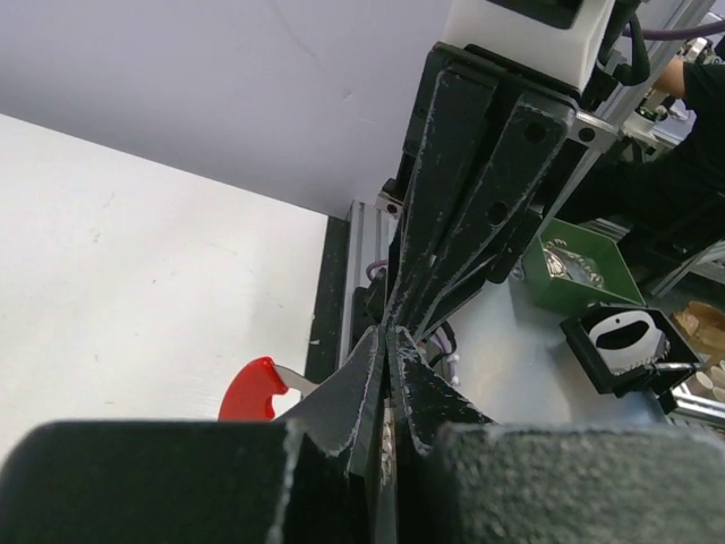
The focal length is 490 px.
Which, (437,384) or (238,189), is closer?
(437,384)

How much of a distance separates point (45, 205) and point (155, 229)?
11.8 centimetres

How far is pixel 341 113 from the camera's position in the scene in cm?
72.2

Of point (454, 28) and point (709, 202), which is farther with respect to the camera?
point (709, 202)

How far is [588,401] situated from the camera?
2.184ft

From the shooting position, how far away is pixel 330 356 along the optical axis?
57.1 cm

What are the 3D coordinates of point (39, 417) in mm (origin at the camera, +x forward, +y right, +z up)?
(419, -267, -120)

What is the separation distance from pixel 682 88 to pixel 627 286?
1028 millimetres

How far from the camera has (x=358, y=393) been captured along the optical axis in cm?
9.1

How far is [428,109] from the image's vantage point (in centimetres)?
19.0

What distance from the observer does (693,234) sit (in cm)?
173.1

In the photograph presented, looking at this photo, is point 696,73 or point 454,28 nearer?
point 454,28

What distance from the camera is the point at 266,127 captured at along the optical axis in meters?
0.738

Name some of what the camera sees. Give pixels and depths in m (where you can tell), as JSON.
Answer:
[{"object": "black box", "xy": [628, 340], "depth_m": 0.720}, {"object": "green bin", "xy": [571, 268]}]

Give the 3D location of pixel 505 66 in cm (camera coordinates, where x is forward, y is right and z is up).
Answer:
(18.7, 5.6, 8.0)

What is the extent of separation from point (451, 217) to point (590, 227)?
271.7 cm

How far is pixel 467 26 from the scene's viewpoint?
7.34 inches

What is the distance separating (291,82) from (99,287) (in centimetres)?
37.0
